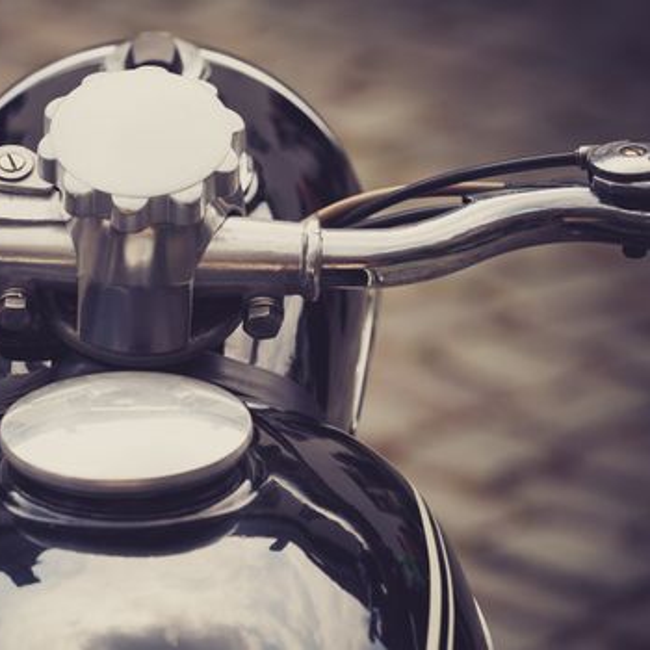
Q1. Can you estimate how wide the chrome cap nut at (142, 149) actually is? Use inches.
A1. 2.7

Q2. What is the true length of the chrome fuel cap at (125, 433), not its size in pixels? Use inches.
A2. 3.2

Q3. Compute the depth of the chrome fuel cap at (125, 433) in camera coordinates. Use inches.
A3. 32.8

